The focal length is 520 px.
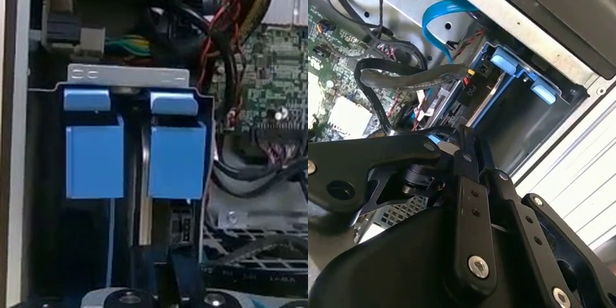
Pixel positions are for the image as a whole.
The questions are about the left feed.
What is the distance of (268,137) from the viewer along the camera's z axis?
13.11 inches

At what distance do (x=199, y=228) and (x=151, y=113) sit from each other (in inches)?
1.87

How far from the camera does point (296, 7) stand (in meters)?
0.323

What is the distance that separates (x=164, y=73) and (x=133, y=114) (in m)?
0.020

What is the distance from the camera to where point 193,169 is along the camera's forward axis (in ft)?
0.622

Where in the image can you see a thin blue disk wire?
(111, 240)

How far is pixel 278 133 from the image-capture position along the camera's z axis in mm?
334

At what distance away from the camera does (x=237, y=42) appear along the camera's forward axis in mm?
265

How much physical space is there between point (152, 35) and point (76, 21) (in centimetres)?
8.7

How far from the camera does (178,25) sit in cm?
27.4

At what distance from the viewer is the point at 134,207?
0.201m

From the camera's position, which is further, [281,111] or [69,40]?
[281,111]

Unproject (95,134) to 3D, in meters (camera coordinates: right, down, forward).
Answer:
(-0.021, -0.007, 0.183)

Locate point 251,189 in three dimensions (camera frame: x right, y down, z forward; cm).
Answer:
(6.3, 2.2, 34.5)

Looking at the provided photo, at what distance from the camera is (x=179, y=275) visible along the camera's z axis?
13.0 centimetres

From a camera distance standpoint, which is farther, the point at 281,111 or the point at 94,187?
the point at 281,111

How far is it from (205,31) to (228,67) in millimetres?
20
